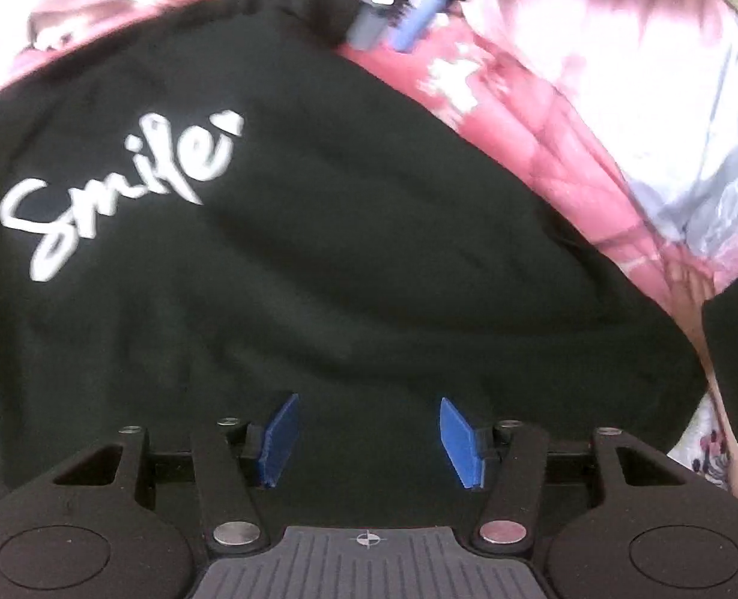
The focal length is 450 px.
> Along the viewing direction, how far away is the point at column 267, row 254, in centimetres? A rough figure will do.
20
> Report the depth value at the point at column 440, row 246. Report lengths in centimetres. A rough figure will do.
22
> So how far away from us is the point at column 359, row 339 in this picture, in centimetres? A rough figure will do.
19
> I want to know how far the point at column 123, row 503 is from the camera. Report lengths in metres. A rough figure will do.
0.06
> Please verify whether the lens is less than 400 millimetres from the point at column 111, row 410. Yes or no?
Yes
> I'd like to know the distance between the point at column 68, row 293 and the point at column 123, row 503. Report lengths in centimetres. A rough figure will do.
16
